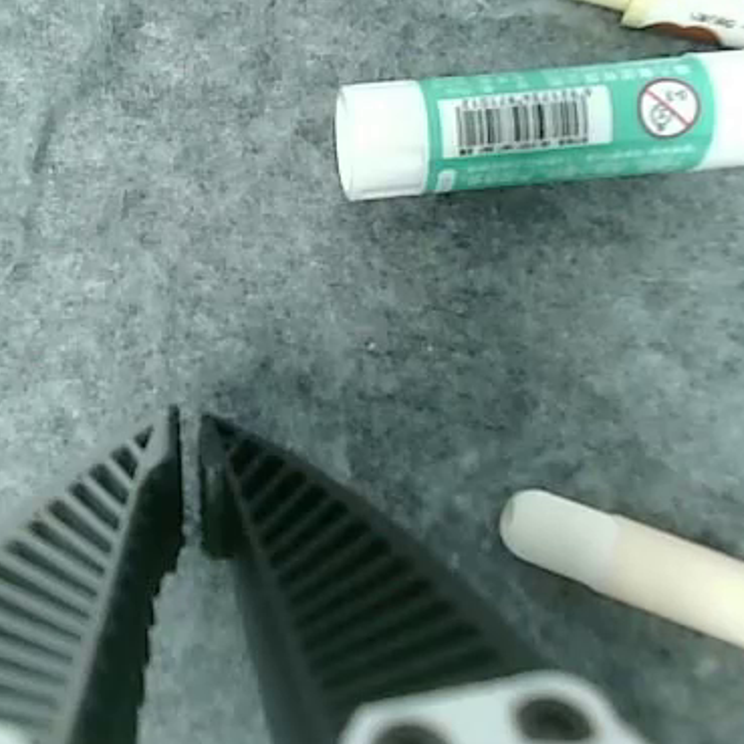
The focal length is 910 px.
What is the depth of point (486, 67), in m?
0.17
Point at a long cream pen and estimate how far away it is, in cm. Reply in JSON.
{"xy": [642, 567], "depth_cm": 14.0}
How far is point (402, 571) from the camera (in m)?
0.10
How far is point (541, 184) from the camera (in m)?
0.17
